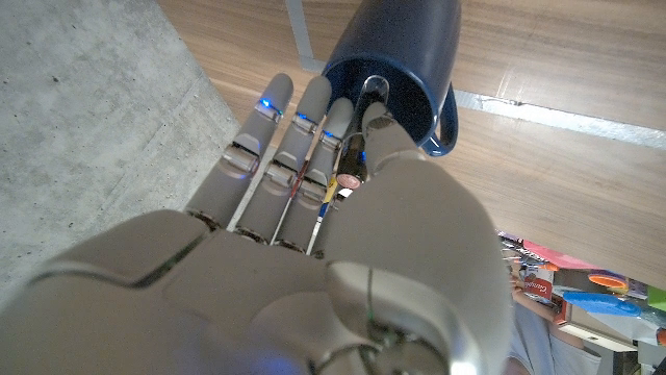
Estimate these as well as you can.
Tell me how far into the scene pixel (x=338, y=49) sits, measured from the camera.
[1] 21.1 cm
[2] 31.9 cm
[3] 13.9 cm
3
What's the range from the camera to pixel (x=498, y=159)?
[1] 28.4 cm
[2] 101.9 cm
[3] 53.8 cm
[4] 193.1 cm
1
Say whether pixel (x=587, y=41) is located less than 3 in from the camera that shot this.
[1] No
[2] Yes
1
